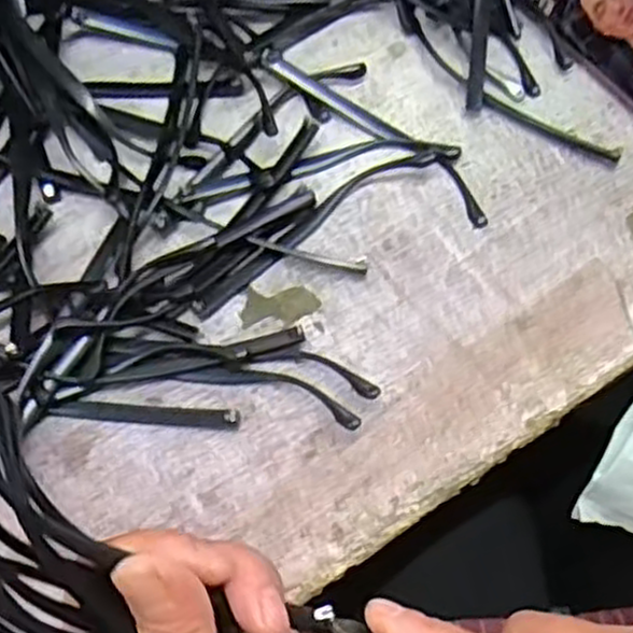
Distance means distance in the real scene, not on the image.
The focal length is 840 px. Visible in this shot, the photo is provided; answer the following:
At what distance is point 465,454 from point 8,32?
0.296m

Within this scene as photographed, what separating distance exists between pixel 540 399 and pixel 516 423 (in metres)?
0.017

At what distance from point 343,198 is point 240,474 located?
14.8 centimetres

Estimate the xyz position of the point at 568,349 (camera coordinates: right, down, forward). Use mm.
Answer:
(120, 16, 392)

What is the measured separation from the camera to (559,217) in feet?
1.384

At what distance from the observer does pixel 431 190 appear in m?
0.430

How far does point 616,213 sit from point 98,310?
25.5cm

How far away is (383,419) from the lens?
0.379 m

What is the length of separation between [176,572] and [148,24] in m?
0.335

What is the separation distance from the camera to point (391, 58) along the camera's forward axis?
18.35 inches

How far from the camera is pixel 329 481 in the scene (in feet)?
1.210

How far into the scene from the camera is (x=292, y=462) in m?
0.373

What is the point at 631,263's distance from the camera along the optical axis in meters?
0.410

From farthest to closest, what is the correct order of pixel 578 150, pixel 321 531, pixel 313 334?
pixel 578 150
pixel 313 334
pixel 321 531

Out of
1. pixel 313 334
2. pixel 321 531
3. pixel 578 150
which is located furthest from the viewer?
pixel 578 150

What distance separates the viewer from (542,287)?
0.406 metres

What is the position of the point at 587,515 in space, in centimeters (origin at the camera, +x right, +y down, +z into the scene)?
(14.7, 10.8, 43.5)

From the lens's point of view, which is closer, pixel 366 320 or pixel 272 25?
pixel 366 320

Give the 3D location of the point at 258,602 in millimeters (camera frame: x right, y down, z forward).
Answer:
(-16, 81, 230)

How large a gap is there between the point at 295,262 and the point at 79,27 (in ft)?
0.573

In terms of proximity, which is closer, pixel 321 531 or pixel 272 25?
pixel 321 531

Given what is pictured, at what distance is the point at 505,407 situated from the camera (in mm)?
380

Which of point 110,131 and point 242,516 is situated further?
point 110,131
